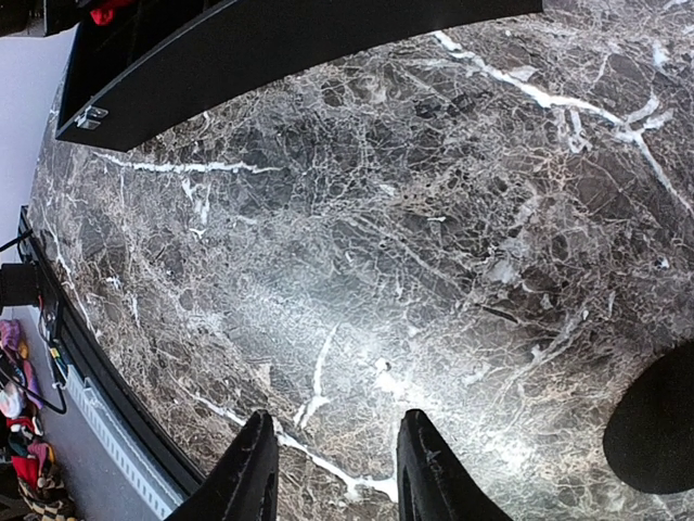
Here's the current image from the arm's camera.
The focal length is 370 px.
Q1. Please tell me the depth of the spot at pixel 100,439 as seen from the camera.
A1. About 34.8 centimeters

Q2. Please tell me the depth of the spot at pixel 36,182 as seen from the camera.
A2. About 47.2 centimeters

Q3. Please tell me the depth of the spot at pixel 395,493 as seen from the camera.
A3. About 18.0 centimeters

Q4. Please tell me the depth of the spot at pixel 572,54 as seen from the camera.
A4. About 13.5 centimeters

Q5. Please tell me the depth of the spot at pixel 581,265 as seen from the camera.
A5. About 13.8 centimeters

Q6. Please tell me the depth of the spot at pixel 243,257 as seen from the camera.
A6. About 22.9 centimeters

